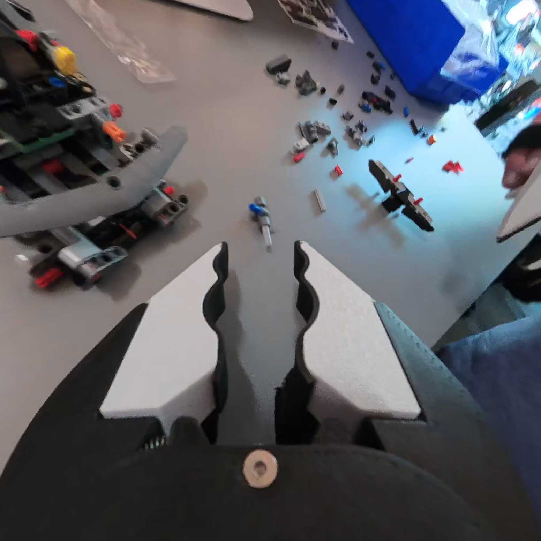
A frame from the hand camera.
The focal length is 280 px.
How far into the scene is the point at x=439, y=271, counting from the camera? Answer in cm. 30.2
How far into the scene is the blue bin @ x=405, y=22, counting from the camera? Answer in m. 0.485
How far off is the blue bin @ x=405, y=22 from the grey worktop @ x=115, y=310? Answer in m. 0.637
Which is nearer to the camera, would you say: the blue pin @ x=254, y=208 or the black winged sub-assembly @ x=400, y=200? blue pin
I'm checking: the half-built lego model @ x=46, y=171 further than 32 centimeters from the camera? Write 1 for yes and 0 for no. 0
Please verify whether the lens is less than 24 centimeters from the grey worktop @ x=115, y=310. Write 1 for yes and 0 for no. 1
